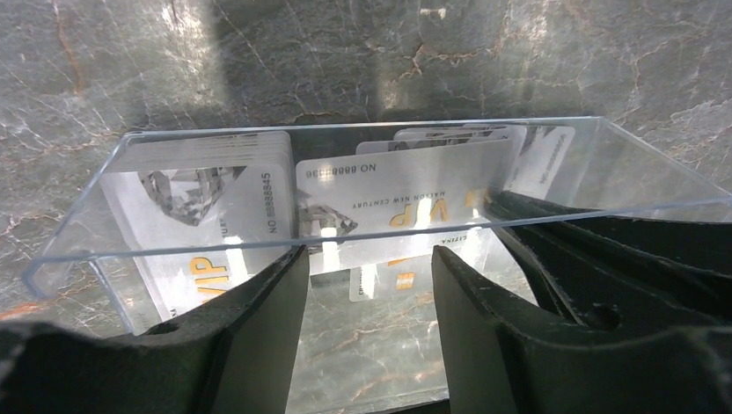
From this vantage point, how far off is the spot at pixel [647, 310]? 87 mm
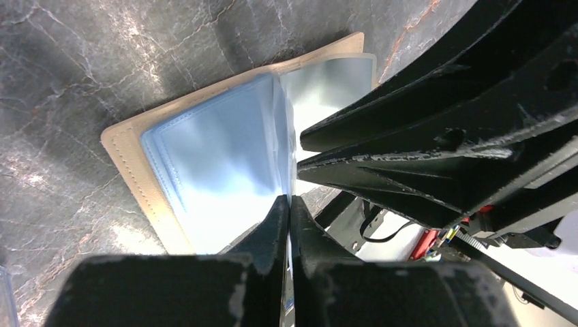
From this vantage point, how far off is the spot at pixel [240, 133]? 158 mm
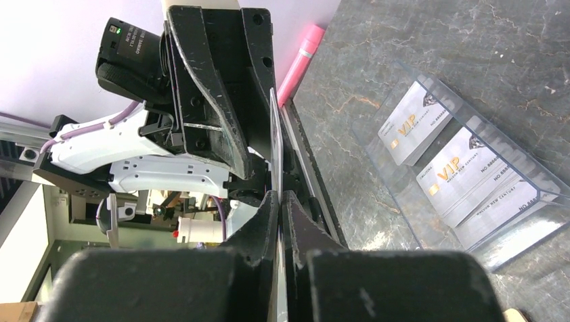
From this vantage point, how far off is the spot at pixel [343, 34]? 551 mm
